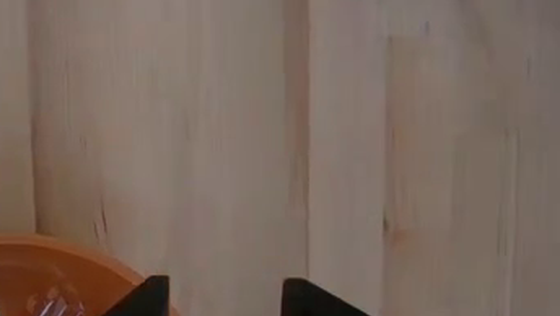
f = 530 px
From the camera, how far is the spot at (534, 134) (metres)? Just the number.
0.352
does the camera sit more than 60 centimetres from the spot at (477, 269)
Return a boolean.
False
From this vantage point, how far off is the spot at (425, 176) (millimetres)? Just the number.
317
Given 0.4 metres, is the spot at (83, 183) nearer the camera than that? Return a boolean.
True
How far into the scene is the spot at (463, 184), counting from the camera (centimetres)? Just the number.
32.8
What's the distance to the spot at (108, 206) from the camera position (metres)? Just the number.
0.238
